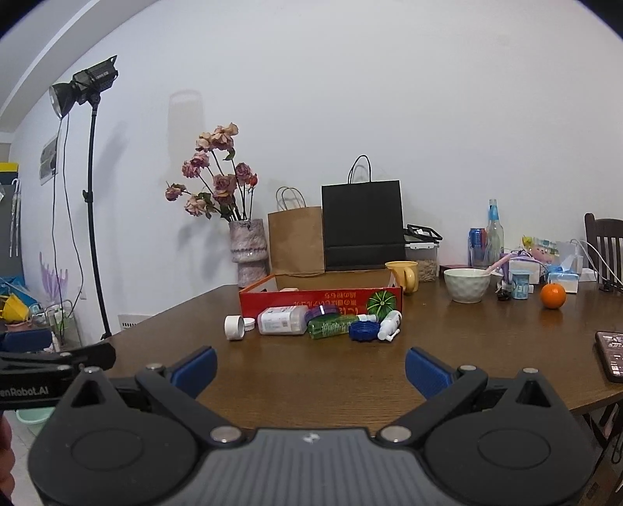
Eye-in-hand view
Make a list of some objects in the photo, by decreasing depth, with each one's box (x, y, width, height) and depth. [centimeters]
- brown paper bag: [268, 188, 57, 87], 98.7 cm
- marbled flower vase: [229, 219, 39, 69], 97.0 cm
- black paper bag: [322, 181, 83, 90], 88.1 cm
- blue soda can: [469, 228, 17, 20], 85.3 cm
- clear glass bottle: [485, 199, 19, 68], 83.6 cm
- yellow mug: [385, 261, 34, 33], 72.9 cm
- white bowl: [444, 268, 47, 36], 58.6 cm
- red cardboard box: [239, 270, 163, 48], 54.2 cm
- clear plastic bottle: [257, 306, 51, 29], 50.7 cm
- clear plastic bottle: [308, 314, 69, 25], 49.4 cm
- orange fruit: [540, 283, 26, 26], 46.7 cm
- white spray bottle: [377, 310, 25, 32], 46.3 cm

